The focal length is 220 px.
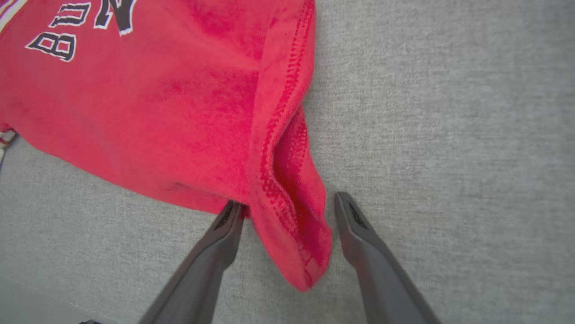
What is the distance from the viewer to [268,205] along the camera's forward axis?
0.255 feet

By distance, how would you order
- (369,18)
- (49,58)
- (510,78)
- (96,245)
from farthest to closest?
1. (49,58)
2. (96,245)
3. (369,18)
4. (510,78)

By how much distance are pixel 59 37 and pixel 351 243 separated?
0.853 feet

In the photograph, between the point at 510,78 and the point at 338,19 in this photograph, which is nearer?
the point at 510,78

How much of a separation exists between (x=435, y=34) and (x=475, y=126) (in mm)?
43

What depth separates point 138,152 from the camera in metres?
0.119

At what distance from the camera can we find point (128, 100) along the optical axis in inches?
5.10

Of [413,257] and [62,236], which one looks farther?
[62,236]

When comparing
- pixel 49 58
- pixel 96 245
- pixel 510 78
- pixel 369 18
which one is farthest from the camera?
pixel 49 58

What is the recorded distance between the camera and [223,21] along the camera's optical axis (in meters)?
0.116

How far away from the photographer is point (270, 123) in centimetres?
8.3

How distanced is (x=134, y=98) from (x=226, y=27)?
6.7 centimetres

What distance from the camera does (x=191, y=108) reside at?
11.4 centimetres

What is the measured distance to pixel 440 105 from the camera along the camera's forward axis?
8.7 cm

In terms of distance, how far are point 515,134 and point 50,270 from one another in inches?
10.69

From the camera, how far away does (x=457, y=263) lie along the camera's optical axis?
0.077 m

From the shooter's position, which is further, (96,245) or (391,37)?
(96,245)

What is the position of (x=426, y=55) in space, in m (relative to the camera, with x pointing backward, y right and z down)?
(-0.092, 0.059, -0.045)

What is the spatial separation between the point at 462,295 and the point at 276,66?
0.109 m

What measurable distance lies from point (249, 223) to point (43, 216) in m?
0.169

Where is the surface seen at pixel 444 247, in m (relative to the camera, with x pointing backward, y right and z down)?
(-0.079, 0.058, 0.031)

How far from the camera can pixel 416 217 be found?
8.4 centimetres

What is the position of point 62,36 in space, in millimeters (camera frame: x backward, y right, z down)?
(-169, -180, -101)
